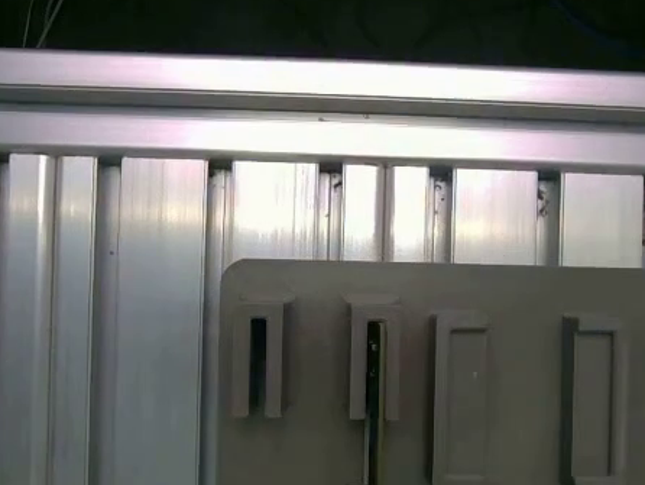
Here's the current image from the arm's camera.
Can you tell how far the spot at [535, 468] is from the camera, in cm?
Looks like 19.2 cm.
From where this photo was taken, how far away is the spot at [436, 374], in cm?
About 18.6 cm.
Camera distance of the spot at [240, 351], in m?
The depth is 0.175 m.
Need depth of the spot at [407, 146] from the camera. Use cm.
Looks like 21.0 cm.
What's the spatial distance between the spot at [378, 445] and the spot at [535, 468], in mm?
My estimate is 58 mm.
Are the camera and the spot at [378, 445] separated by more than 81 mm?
yes
